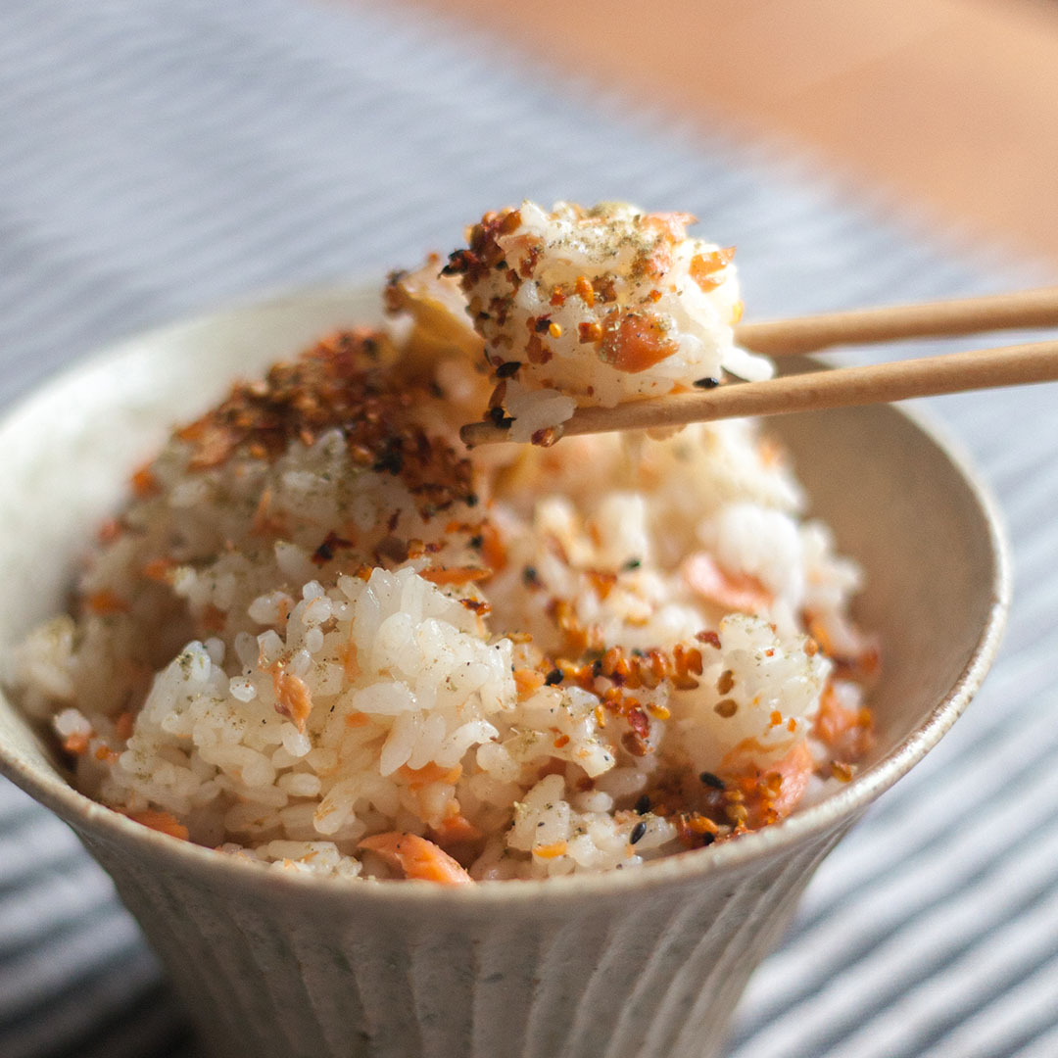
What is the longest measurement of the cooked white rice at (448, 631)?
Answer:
approx. 10.8cm
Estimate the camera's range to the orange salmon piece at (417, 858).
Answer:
approx. 22.0cm
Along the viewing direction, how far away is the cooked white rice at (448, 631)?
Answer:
approx. 22.8cm
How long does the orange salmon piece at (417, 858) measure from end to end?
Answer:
approx. 1.4cm
